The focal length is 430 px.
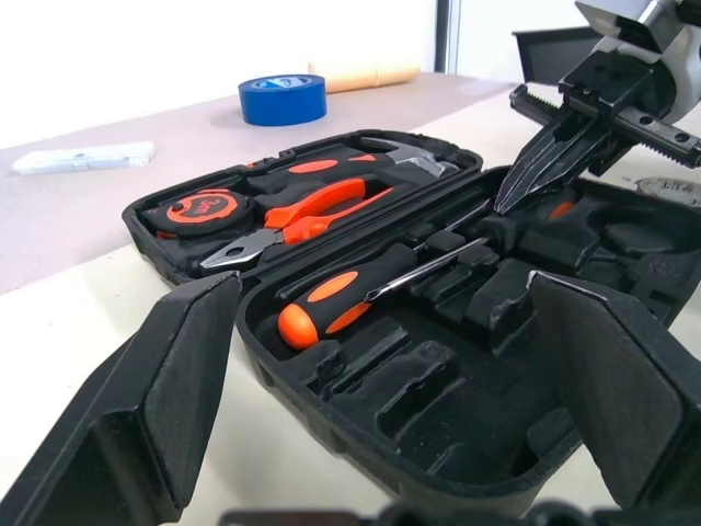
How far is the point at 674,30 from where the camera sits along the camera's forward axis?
20.3cm

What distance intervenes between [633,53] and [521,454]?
0.214m

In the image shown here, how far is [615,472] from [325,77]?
673 mm

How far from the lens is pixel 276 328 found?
0.652ft

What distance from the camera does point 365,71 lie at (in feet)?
2.244

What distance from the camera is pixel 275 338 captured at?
19.4cm

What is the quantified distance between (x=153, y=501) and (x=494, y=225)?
221 millimetres

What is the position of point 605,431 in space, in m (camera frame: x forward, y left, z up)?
(0.074, -0.045, -0.029)

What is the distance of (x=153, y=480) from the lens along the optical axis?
0.209ft

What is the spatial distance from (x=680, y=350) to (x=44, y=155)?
22.92 inches

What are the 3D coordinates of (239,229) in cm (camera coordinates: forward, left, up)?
(26.6, 6.7, 2.2)

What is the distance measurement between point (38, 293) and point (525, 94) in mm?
324

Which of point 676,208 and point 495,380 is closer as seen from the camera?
point 495,380

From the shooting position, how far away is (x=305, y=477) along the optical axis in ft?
0.500

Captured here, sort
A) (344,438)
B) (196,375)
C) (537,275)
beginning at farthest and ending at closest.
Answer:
1. (344,438)
2. (537,275)
3. (196,375)

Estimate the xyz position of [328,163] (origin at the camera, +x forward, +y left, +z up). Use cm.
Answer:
(32.8, 1.5, 7.7)

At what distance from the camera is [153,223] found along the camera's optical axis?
269 millimetres

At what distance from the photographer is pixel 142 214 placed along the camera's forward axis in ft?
0.920

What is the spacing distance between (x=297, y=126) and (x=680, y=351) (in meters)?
0.524

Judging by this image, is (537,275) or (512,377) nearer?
(537,275)

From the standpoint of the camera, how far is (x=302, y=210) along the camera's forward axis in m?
0.267

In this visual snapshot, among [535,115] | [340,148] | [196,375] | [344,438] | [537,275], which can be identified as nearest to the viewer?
[196,375]
